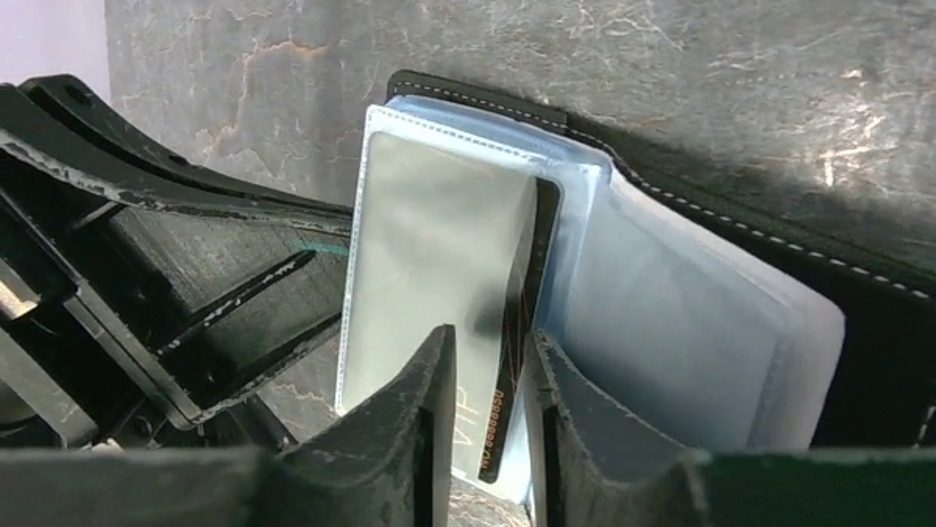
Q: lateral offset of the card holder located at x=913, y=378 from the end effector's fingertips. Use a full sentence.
The lateral shift required before the jaws line up with the card holder located at x=913, y=378 is 6.7 centimeters right.
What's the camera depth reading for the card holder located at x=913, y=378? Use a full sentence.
Measured from the camera, the card holder located at x=913, y=378 is 9.4 centimeters away.
